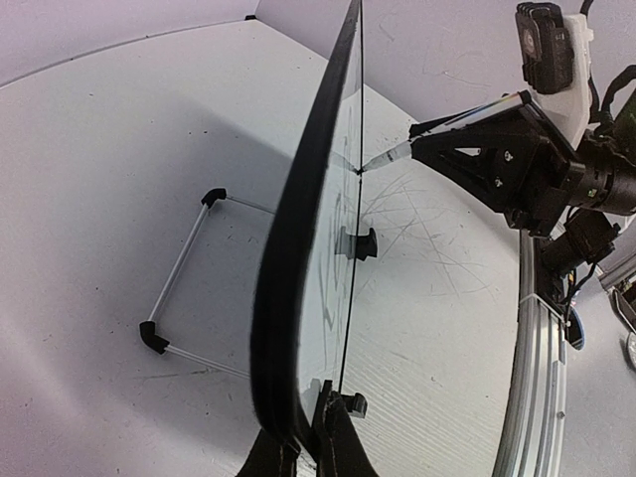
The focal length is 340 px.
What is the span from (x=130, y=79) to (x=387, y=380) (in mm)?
460

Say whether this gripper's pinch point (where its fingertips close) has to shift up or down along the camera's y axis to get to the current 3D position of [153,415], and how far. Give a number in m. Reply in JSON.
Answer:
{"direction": "down", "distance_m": 0.070}

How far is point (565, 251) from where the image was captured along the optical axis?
0.45 meters

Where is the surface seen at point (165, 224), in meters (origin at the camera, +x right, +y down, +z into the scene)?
(-0.126, -0.007, 0.277)

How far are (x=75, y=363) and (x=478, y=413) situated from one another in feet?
1.18

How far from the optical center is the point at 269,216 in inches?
13.04

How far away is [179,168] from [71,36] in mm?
314

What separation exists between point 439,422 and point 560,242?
390 mm

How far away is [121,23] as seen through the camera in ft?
1.36

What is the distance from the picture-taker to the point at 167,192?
29.7 centimetres

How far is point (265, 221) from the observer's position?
1.065 feet

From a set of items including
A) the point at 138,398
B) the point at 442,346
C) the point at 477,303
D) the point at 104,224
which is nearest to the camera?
the point at 138,398

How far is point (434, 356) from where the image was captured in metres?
0.31

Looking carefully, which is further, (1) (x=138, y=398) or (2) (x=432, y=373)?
(2) (x=432, y=373)

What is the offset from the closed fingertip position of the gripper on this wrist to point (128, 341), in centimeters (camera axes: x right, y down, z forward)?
(-12.8, 2.5, 11.4)

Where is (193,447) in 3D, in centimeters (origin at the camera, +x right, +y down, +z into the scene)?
(-7.7, 14.2, 18.3)

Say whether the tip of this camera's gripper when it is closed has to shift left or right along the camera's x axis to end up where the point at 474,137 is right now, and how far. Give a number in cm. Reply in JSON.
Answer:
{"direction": "right", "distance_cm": 10.7}

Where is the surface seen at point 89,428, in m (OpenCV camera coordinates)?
(-0.142, 0.127, 0.161)

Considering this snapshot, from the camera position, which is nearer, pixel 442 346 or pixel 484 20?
pixel 442 346

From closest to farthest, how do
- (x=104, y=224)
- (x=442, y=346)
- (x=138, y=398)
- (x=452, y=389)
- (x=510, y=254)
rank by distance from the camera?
1. (x=138, y=398)
2. (x=104, y=224)
3. (x=452, y=389)
4. (x=442, y=346)
5. (x=510, y=254)

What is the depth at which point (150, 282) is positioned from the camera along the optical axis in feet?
0.79

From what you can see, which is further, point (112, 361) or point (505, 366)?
point (505, 366)

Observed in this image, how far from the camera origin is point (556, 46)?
137mm

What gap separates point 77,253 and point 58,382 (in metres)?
0.10

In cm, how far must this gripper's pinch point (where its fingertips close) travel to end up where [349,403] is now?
15.6

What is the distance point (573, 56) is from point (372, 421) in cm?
29.8

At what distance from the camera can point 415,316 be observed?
32.7 cm
